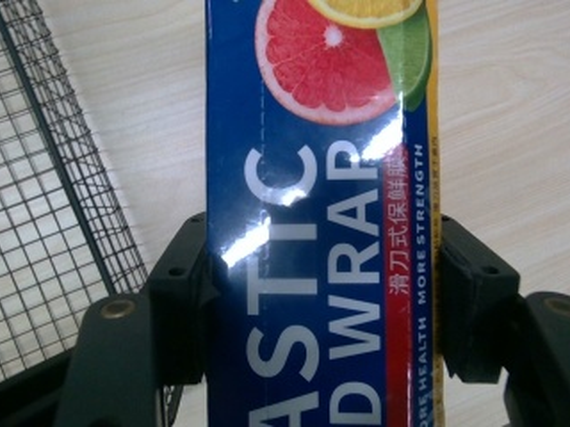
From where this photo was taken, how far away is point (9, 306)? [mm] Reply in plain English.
Relative to the camera, point (9, 306) sits at a depth of 236 mm.

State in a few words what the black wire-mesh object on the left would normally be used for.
Holding or storing items

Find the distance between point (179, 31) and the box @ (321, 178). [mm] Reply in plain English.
In the real scene, point (179, 31) and the box @ (321, 178) are separated by 222 mm, point to point.

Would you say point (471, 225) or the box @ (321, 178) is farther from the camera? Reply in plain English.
Of point (471, 225) and the box @ (321, 178), the one sitting further away is point (471, 225).

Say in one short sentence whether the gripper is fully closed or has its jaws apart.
The gripper's jaws are apart, with a blue box between them.

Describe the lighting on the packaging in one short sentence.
Bright white glare reflects off parts of its shiny surface.

